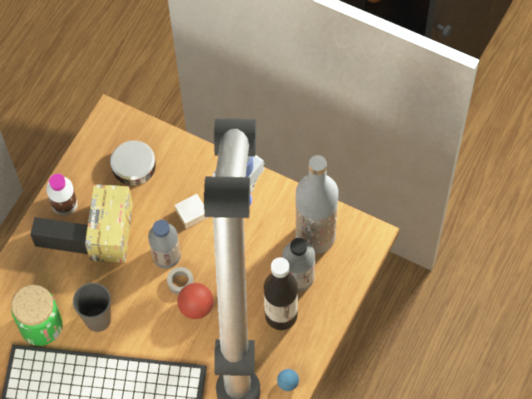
farther target (the spot at pixel (300, 66), the bottle at (317, 207)) ... the spot at pixel (300, 66)
the bottle at (317, 207)–the spot at pixel (39, 169) distance ... 1.32 meters
estimated depth of the spot at pixel (311, 253) ... 2.65 meters
